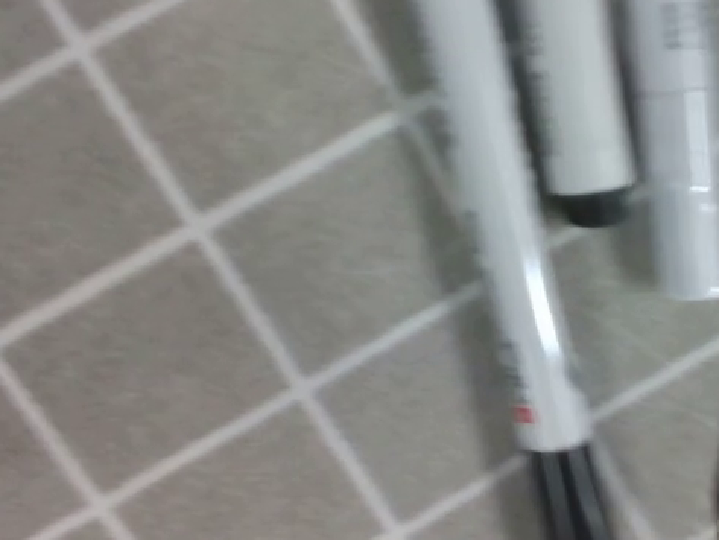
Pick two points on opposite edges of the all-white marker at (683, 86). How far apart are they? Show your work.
Physical span ≈ 1.5 cm
Edges: (637, 90), (713, 84)
Span in pixels = √((713 - 637)² + (90 - 84)²) = 76 px
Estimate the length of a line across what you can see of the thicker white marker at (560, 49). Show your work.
Physical span ≈ 1.6 cm
Edges: (525, 55), (611, 41)
Span in pixels = √((611 - 525)² + (55 - 41)²) = 87 px
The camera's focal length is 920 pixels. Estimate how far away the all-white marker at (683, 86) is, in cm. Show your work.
Depth = focal length × physical span / span in pixels = 920 × 1.5 / 76 = 18.2 cm
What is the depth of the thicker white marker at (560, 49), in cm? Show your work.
Depth = focal length × physical span / span in pixels = 920 × 1.6 / 87 = 16.9 cm
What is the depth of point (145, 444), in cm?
18.7
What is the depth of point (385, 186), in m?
0.185
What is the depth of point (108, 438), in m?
0.186
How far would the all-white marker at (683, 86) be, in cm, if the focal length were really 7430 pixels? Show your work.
Depth = focal length × physical span / span in pixels = 7430 × 1.5 / 76 = 146.6 cm
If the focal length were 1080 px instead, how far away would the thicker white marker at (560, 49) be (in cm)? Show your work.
Depth = focal length × physical span / span in pixels = 1080 × 1.6 / 87 = 19.9 cm
